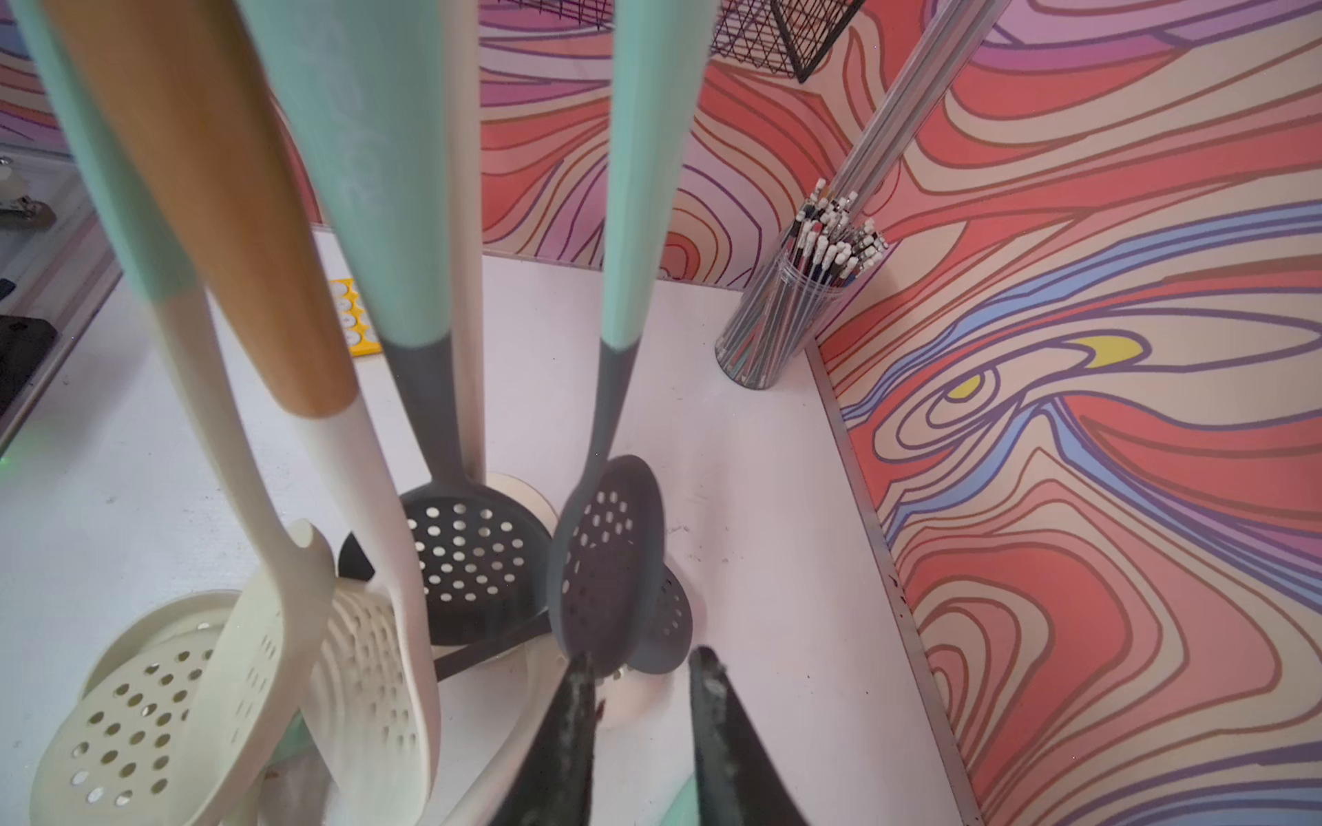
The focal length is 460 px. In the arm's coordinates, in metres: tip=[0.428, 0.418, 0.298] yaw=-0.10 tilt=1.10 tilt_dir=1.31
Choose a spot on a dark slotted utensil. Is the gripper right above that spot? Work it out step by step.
Dark slotted utensil: at (479, 540)
Where the gripper would land: (512, 734)
Offset right in the picture: about -0.042 m
Offset up in the picture: about 0.073 m
Picture right, in the arm's axes = (cos(yaw), sin(yaw)) = (cos(-0.10), sin(-0.10)) = (0.995, -0.100)
Picture up, in the arm's axes = (-sin(yaw), cos(yaw)) = (0.100, 0.995)
Move = offset right * picture right + offset up * picture up = -0.042 * (0.995, -0.100) + 0.073 * (0.100, 0.995) = (-0.034, 0.077) m
Target = tip + move = (0.428, 0.418) + (-0.034, 0.077) = (0.394, 0.495) m
Length of the move = sqrt((-0.034)^2 + 0.077^2) = 0.084 m
Lined up (within 0.02 m)? 0.084 >= 0.02, so no
